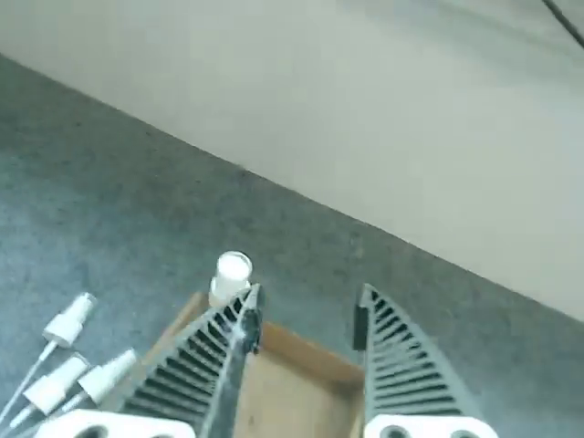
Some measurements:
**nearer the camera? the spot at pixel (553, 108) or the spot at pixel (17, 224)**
The spot at pixel (553, 108).

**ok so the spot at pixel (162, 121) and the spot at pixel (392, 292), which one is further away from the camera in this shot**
The spot at pixel (162, 121).

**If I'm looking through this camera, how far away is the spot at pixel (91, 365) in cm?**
31.4 centimetres.

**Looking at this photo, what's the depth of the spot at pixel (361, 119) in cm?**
34.7 centimetres.

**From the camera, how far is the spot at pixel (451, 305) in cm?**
38.7 centimetres.

